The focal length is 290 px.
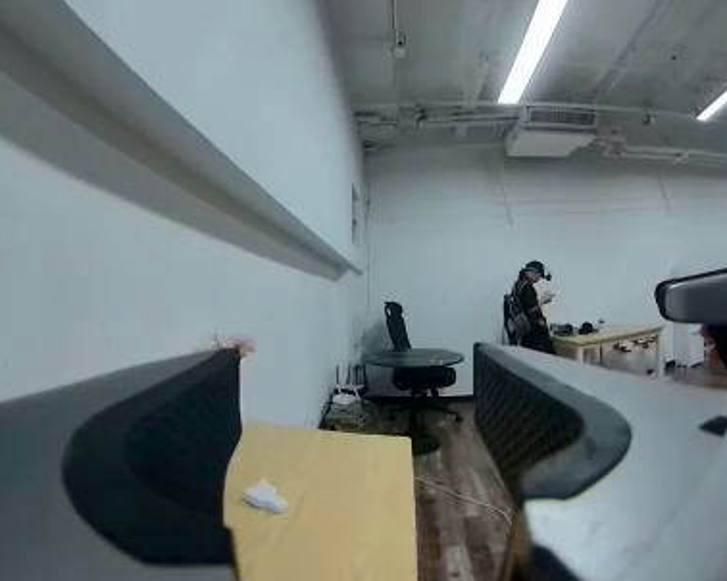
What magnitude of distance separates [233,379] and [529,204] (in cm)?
396.5

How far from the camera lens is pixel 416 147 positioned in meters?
3.489

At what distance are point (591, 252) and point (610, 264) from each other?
321 mm

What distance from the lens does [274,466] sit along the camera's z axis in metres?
0.684

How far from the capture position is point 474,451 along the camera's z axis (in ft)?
6.915

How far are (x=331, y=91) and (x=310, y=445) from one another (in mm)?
2006

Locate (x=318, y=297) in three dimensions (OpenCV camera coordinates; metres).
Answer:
(-0.328, 0.054, 2.134)

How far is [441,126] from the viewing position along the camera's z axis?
9.479ft

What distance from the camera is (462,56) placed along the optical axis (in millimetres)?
2006

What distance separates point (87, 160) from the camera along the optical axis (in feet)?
1.281

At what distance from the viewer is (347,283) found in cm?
299.3

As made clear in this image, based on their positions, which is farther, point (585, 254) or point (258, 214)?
point (585, 254)

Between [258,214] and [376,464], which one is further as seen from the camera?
[258,214]

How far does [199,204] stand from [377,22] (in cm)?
200.0

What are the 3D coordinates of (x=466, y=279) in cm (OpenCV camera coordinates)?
(119.4, -9.3, 331.5)

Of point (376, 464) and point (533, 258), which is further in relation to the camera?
point (533, 258)

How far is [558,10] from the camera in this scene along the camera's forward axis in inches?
42.52

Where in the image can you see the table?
(350, 560)
